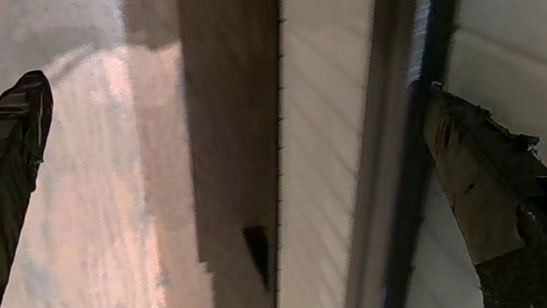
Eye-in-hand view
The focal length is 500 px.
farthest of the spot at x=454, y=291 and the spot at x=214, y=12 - The spot at x=214, y=12
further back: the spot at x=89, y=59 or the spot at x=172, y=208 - The spot at x=172, y=208
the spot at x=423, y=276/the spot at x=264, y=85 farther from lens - The spot at x=264, y=85
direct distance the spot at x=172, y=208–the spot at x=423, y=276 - 33.1cm
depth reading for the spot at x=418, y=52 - 14.3cm
